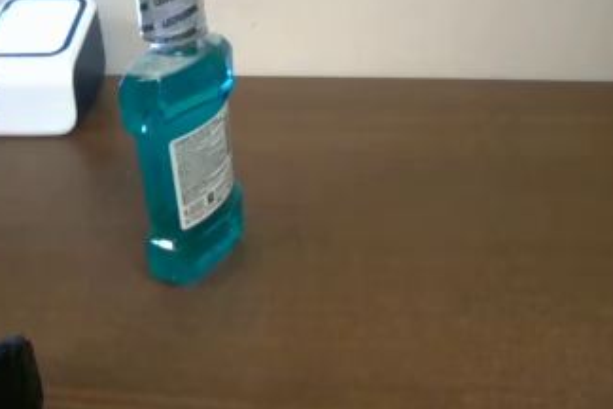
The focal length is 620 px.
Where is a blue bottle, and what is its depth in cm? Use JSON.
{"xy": [176, 84], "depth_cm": 30.1}
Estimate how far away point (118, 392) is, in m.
0.29
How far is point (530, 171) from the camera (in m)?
0.47
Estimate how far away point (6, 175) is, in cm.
46.6
